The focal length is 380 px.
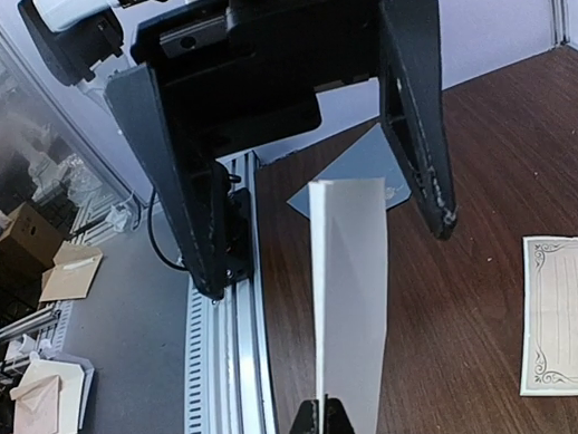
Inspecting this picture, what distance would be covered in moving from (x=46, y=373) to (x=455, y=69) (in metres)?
0.97

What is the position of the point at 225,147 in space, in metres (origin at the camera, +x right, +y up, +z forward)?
(-0.028, 0.030, 0.164)

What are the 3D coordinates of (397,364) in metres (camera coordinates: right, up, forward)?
(0.113, -0.156, 0.367)

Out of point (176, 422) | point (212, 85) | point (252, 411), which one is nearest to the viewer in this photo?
point (212, 85)

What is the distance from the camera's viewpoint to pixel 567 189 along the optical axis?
0.39 m

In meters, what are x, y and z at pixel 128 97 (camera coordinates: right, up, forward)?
(-0.052, 0.038, 0.110)

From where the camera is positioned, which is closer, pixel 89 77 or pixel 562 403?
pixel 562 403

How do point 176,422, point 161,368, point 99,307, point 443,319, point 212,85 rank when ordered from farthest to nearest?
point 99,307 > point 161,368 > point 176,422 > point 443,319 > point 212,85

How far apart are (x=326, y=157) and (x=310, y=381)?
1.256ft

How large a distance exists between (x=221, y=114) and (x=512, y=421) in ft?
1.15

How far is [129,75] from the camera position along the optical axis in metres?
0.11

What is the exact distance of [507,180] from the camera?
0.45 m

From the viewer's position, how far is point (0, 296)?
8.183 ft

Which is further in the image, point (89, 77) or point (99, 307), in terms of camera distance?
point (99, 307)

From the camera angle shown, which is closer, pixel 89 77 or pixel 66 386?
pixel 89 77

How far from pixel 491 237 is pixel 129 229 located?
70.4cm

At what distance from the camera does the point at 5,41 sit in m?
0.51

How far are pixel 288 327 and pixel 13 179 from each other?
343.9 cm

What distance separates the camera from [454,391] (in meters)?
0.32

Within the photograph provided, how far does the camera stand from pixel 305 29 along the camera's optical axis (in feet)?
0.38

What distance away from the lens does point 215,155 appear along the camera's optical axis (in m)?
0.17

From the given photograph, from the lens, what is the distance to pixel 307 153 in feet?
2.24

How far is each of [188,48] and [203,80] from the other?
0.01 meters
